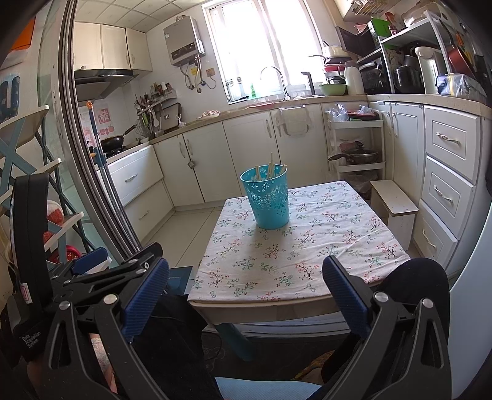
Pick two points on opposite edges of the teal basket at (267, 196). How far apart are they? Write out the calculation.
Real span ≈ 10.6 cm
Edges: (248, 199), (287, 197)
Span in pixels = √((287 − 248)² + (199 − 197)²) = 39 px
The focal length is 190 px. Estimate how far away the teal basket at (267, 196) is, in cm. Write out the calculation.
Distance from the camera = focal length × real span ÷ span in pixels = 190 × 10.6 ÷ 39 = 51.6 cm
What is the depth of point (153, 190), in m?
1.555
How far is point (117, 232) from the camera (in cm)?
53.2
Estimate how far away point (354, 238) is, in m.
0.409
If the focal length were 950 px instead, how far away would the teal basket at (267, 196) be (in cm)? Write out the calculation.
Distance from the camera = focal length × real span ÷ span in pixels = 950 × 10.6 ÷ 39 = 258.2 cm
